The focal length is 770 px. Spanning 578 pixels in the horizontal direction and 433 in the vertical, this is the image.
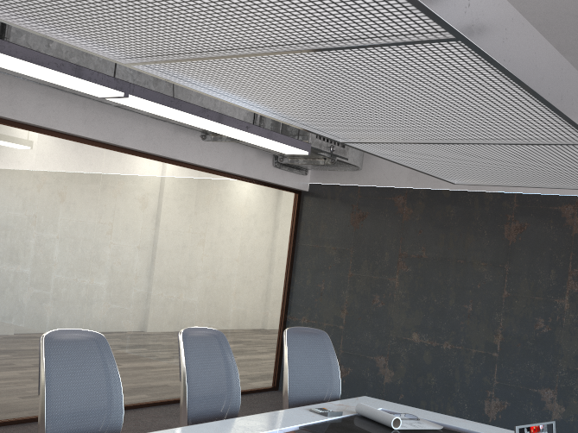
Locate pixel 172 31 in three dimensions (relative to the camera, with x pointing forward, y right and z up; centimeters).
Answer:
(245, -37, 59)

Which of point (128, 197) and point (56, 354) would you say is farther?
point (128, 197)

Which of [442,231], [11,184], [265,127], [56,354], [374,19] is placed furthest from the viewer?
[442,231]

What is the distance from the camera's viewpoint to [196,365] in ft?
13.9

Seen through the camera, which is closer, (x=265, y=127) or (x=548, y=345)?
(x=265, y=127)

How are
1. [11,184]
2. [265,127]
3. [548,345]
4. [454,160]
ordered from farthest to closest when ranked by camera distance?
1. [548,345]
2. [265,127]
3. [11,184]
4. [454,160]

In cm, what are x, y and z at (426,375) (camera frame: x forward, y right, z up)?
(821, 146, -170)

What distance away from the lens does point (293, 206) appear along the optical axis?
30.4ft

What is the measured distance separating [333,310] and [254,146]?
2393 mm

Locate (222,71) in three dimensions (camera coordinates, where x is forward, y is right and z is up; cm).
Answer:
(293, -25, 55)

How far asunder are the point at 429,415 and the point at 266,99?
247 centimetres

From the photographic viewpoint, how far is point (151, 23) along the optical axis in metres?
2.39

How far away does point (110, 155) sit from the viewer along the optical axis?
22.4 feet

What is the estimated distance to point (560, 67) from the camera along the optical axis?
9.39 ft

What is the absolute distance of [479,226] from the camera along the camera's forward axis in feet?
26.5

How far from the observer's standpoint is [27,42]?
15.7ft

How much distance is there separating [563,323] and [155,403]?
13.3ft

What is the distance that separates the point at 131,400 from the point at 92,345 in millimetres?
3791

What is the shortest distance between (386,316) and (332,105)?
5.50m

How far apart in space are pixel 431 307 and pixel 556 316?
1.29m

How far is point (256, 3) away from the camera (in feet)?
6.88

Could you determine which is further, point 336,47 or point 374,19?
point 336,47

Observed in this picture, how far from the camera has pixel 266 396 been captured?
8754 mm
